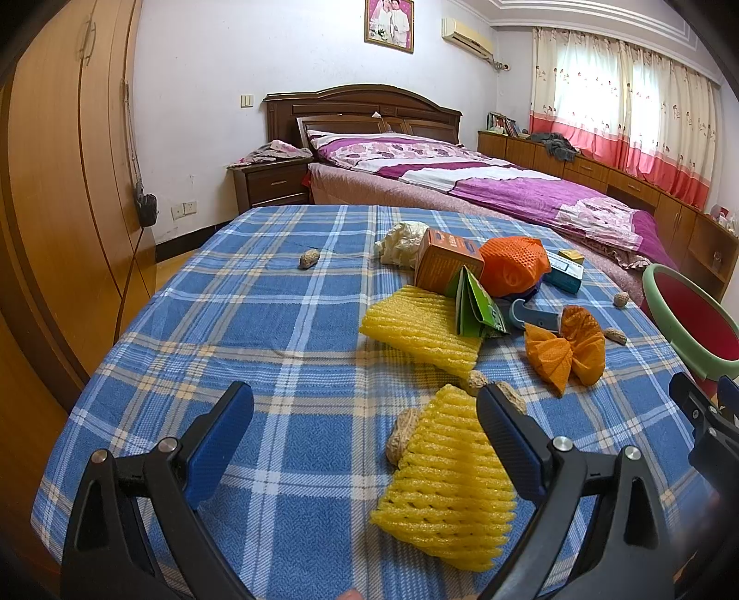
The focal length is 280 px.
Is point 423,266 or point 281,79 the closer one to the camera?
point 423,266

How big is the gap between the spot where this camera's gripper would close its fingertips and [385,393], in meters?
0.035

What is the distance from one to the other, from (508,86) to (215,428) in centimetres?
419.3

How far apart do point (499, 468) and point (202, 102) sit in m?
2.069

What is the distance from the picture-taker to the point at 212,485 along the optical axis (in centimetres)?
6.5

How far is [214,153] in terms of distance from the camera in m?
1.457

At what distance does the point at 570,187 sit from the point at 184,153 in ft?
8.056

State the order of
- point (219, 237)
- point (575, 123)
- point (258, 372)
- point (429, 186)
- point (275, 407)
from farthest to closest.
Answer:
point (575, 123) → point (429, 186) → point (219, 237) → point (258, 372) → point (275, 407)

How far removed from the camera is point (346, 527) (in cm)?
9.6

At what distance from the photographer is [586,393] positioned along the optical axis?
0.149 m

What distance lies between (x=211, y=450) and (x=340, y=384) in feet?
0.328

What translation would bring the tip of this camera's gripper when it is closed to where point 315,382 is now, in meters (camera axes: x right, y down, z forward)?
(-0.030, 0.012, 0.034)

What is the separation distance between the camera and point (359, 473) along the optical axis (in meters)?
0.119

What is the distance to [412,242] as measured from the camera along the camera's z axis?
0.872 ft

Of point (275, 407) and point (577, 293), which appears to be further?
point (577, 293)

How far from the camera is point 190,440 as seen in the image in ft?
0.216

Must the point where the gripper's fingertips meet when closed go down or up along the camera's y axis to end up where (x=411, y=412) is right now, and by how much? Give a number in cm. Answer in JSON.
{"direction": "down", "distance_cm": 2.1}

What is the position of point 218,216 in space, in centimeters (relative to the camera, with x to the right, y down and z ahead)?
(-101.3, -61.0, 168.5)

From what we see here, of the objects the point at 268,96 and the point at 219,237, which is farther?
the point at 268,96

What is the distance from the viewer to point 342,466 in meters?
0.122

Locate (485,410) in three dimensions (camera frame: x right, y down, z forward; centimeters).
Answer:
(4.5, 3.9, 9.4)

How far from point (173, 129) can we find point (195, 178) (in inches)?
15.26

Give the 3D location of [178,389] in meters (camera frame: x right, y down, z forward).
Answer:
(-0.123, 0.055, 0.151)

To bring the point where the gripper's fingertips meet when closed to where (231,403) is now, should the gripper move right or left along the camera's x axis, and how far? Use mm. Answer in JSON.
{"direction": "left", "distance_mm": 48}

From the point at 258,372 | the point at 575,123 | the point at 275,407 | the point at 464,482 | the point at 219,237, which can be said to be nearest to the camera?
the point at 464,482

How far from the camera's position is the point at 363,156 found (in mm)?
1551

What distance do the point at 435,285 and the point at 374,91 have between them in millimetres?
2374
